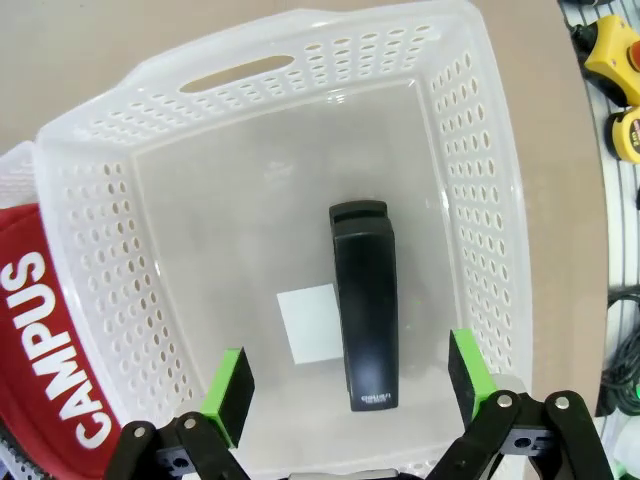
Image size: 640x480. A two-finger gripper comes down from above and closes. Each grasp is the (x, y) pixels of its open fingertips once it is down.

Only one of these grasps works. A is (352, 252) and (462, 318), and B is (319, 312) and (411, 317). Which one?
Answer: B

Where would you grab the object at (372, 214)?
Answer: [[322, 306], [409, 296]]

